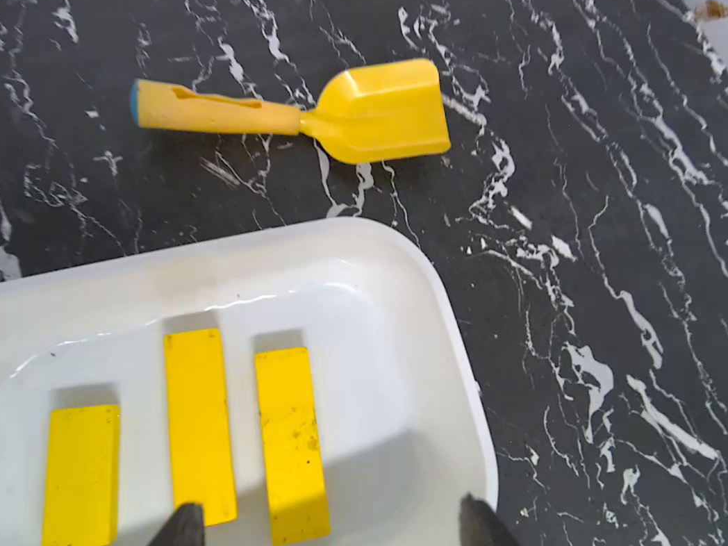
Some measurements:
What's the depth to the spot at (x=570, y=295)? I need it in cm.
33.2 cm
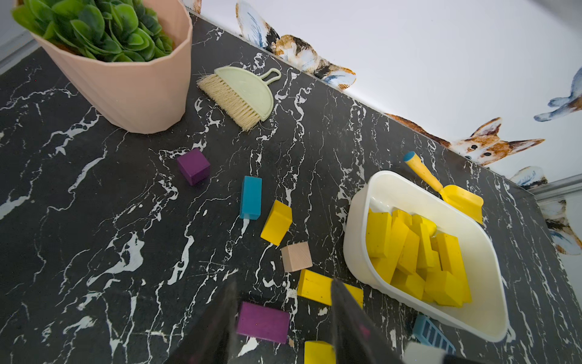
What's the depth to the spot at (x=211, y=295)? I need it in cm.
23.4 cm
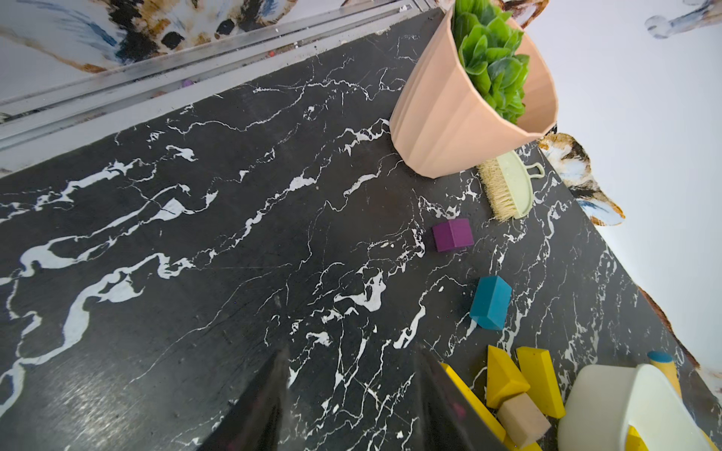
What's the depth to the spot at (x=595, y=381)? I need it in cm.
30.2 cm
